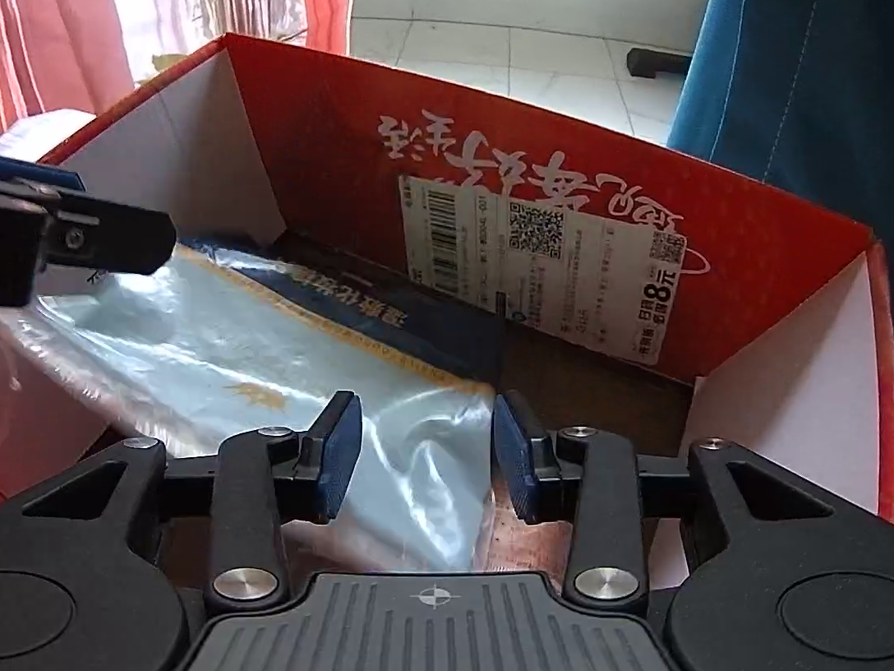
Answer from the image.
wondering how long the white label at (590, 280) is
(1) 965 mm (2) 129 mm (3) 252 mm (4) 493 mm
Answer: (2) 129 mm
